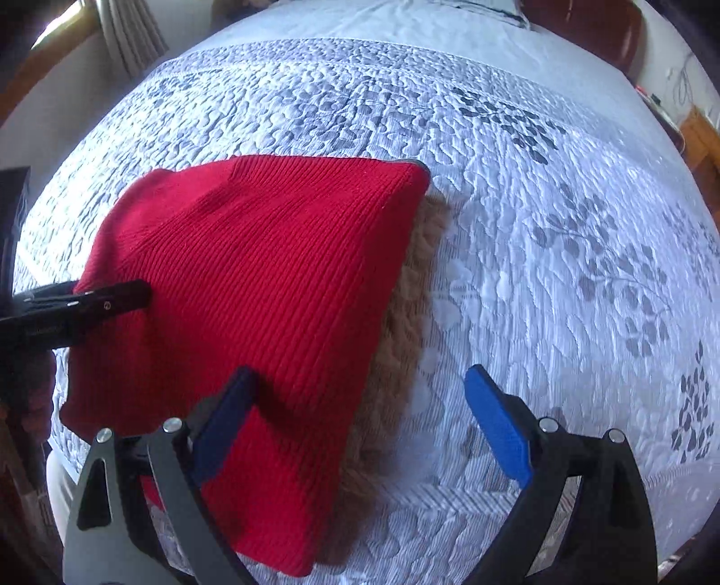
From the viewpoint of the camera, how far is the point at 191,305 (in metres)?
0.134

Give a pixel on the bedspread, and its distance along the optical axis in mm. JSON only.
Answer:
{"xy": [562, 248], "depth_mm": 207}

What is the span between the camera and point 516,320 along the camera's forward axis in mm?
179

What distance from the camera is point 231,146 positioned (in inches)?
9.84

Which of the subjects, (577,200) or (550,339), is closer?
(550,339)

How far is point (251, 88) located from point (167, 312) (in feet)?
1.206

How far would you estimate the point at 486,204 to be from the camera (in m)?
0.227

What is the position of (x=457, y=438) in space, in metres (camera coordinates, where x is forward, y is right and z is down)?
(0.148, 0.059, 0.089)

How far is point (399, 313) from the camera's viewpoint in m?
0.180

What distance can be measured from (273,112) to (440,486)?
0.407 m

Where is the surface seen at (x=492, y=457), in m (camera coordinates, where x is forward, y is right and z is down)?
(0.140, 0.083, 0.103)

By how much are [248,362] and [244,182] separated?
14.4 cm

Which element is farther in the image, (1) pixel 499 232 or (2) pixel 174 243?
(1) pixel 499 232

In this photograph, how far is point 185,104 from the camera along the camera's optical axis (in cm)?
29.4

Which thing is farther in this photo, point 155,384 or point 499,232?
point 499,232

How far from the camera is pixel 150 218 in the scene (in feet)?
0.533

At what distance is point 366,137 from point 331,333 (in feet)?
0.754

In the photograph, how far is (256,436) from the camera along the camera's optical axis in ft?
0.369
